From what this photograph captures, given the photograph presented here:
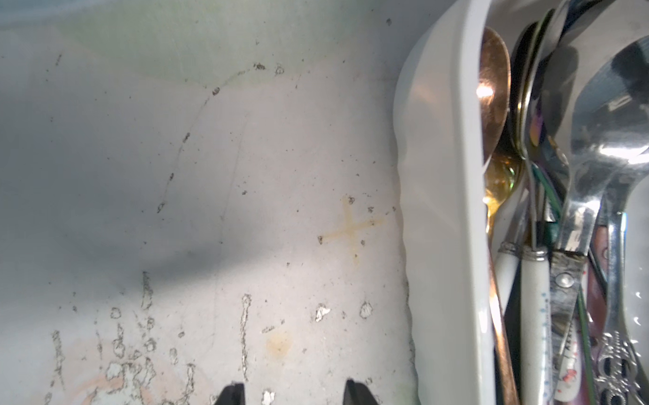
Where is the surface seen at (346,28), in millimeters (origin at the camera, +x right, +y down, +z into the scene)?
(9, -72, 140)

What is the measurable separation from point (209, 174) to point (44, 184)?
0.215 ft

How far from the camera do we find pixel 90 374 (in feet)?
0.437

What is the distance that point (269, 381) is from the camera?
153mm

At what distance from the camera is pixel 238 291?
5.67 inches

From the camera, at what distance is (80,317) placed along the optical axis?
0.424ft

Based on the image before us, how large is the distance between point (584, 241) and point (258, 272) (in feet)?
0.481

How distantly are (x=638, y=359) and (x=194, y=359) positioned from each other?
243 millimetres

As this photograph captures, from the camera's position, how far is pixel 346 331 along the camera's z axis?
0.159 metres

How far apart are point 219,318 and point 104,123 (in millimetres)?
94

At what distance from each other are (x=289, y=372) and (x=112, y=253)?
0.097 metres

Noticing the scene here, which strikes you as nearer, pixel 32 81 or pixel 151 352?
pixel 32 81

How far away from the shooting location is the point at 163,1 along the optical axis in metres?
0.122

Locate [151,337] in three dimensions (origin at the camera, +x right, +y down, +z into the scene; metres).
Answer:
(-0.079, 0.057, 0.137)

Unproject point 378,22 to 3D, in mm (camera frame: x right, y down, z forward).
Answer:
(23, -75, 143)

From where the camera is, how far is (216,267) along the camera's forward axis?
0.461ft

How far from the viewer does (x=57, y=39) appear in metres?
0.114

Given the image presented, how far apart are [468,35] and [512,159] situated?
8.4 cm

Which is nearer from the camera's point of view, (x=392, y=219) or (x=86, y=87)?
(x=86, y=87)

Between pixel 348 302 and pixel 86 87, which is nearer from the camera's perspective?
pixel 86 87

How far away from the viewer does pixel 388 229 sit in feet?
0.518
